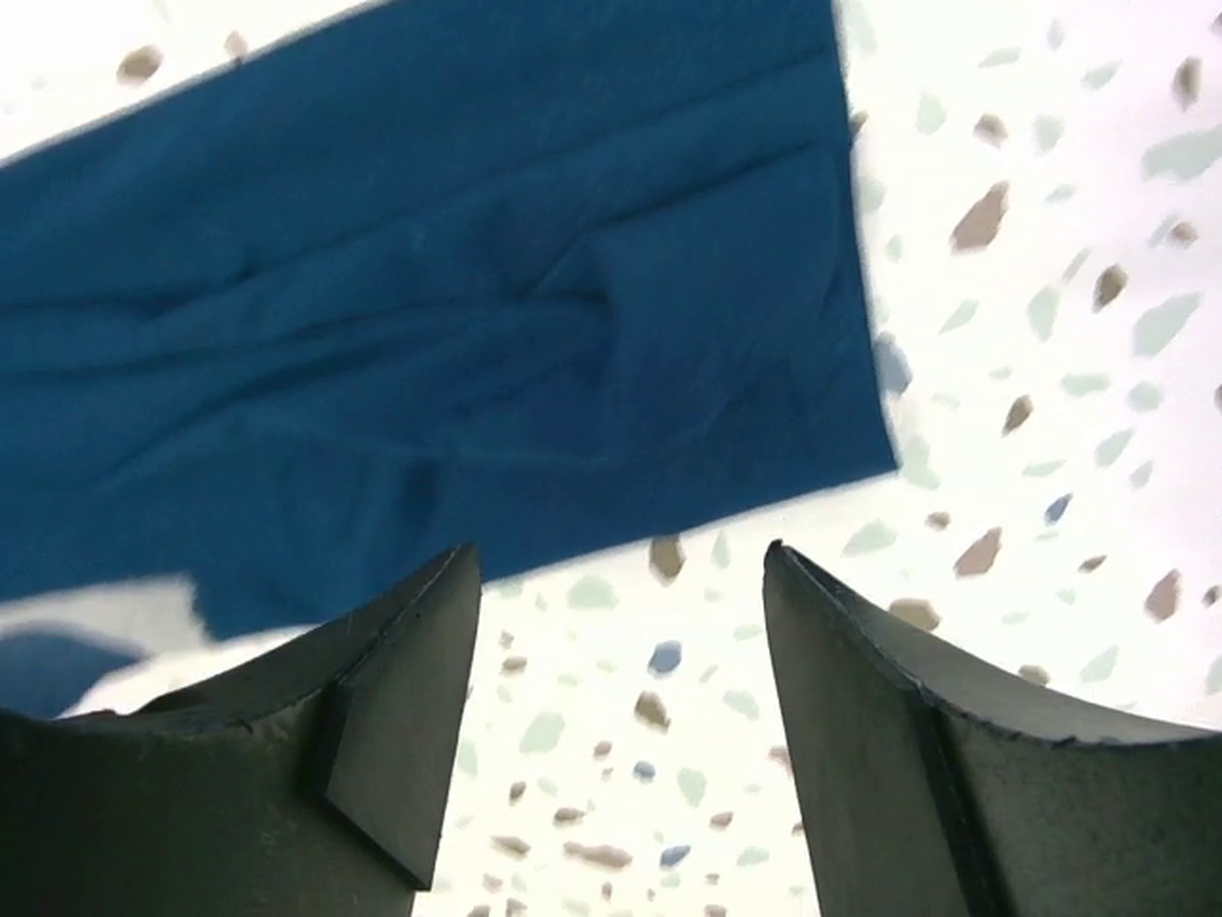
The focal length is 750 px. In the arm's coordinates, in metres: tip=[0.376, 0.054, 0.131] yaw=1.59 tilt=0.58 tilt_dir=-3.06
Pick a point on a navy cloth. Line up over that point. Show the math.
Navy cloth: at (493, 276)
Where the gripper would land: (637, 431)
Offset right in the picture ≈ -0.045 m
Offset up in the picture ≈ 0.051 m
Picture right, in the arm's axes = (cos(yaw), sin(yaw)) = (cos(1.59), sin(1.59)) = (-0.019, 1.000)
Picture up, in the arm's axes = (-sin(yaw), cos(yaw)) = (-1.000, -0.019)
Move = offset right × picture right + offset up × picture up = -0.045 × (-0.019, 1.000) + 0.051 × (-1.000, -0.019) = (-0.050, -0.046) m
Target = tip + move = (0.376, 0.054) + (-0.050, -0.046) = (0.326, 0.008) m
Distance to move = √((-0.050)² + (-0.046)²) = 0.068 m
Already lined up (within 0.02 m)? 0.068 ≥ 0.02, so no
